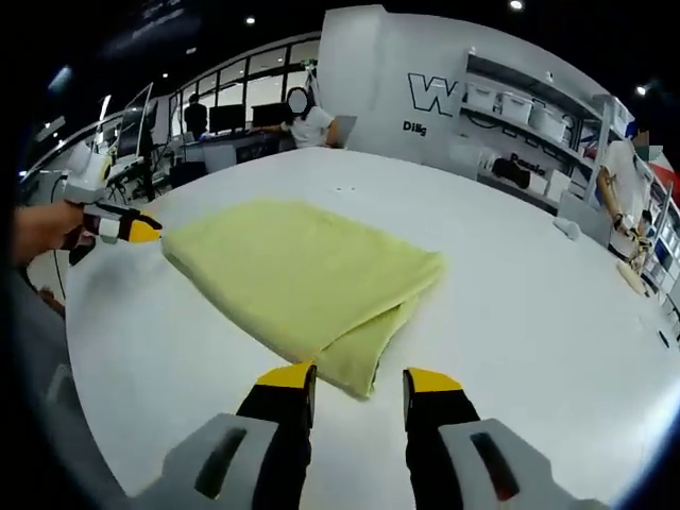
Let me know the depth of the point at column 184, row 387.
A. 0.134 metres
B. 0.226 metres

A

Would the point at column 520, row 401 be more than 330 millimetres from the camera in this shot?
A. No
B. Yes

A

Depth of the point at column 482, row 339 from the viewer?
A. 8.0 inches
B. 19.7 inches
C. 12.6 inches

A

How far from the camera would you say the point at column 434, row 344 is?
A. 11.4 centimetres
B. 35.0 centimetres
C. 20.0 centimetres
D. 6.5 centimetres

C

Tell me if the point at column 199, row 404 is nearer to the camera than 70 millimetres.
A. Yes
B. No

B

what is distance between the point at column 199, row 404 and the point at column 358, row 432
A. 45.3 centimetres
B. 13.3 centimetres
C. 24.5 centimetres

B

